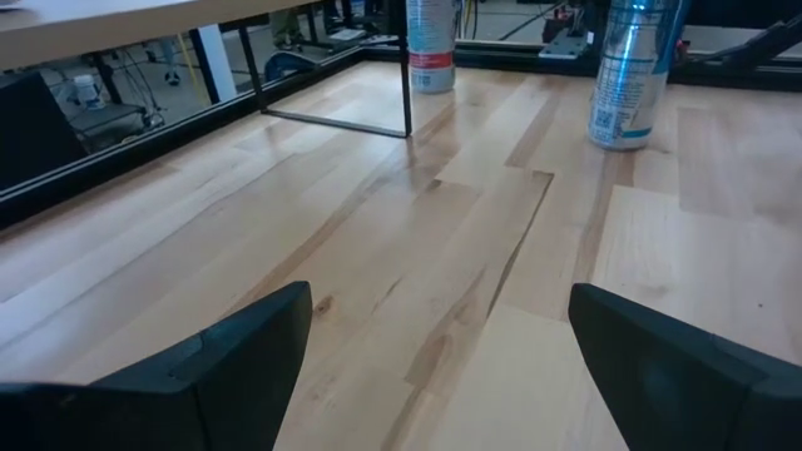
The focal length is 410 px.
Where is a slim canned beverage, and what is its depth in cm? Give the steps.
Pixel: (644, 20)
Endpoints: (601, 61), (665, 79)
Size in pixels = √((665 - 601)² + (79 - 61)²) = 66 px
True size ≈ 5.0 cm
Distance = focal length × true size / size in pixels = 410 × 5.0 / 66 = 31.1 cm
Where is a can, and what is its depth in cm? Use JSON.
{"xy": [435, 20], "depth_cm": 45.8}
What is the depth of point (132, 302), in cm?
23.7
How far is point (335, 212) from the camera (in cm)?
30.3
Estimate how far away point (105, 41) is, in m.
0.164
